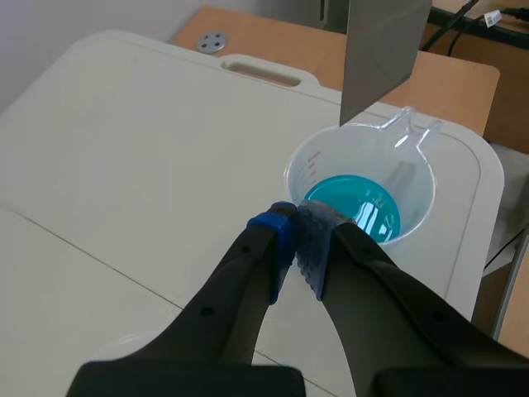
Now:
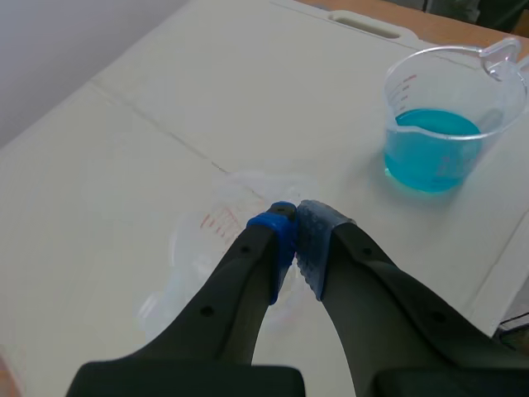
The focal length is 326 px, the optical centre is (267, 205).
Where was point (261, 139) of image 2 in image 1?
[167, 228]
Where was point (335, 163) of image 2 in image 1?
hidden
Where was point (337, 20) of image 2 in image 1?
[231, 67]
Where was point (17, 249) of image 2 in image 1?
out of view
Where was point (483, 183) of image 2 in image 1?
[406, 247]
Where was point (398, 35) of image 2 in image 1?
[299, 81]
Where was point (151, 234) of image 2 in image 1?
[49, 379]
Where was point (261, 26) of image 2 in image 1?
[149, 82]
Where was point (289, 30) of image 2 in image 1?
[181, 85]
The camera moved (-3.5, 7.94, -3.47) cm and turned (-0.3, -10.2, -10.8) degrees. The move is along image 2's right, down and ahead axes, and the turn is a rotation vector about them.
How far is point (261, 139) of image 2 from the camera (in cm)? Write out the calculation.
Same point in image 1: (167, 228)
Lens distortion: small
Without the rotation = (167, 228) rotated by (0.3, 10.2, 10.8) degrees = (225, 212)
Disparity in y = 212 − 139 = 73 px
Pixels from centre = 212 − 205 = 7 px
Depth = (focal length × move down − pixels from centre × move ahead) / disparity = (326 × 7.94 − 7 × (-3.47)) / 73 = (2588.44 − (-24.29)) / 73 = 2612.73 / 73 = 35.8 cm
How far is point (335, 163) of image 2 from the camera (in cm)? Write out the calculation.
Same point in image 1: hidden, so can't triangulate
Depth ≈ 32.3 cm
